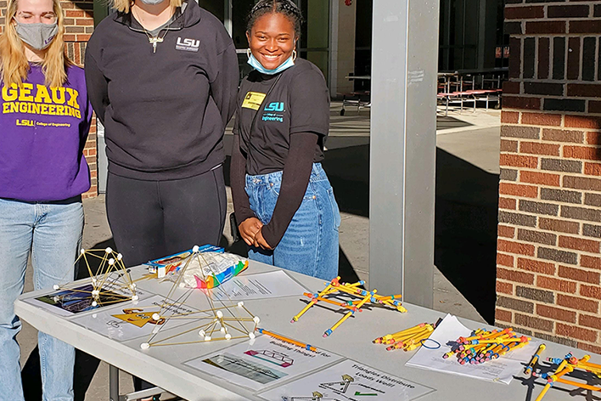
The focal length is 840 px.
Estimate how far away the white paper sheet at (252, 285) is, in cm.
303.3
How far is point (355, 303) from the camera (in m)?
2.854
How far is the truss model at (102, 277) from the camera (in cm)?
301.6
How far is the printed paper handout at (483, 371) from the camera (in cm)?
232.2
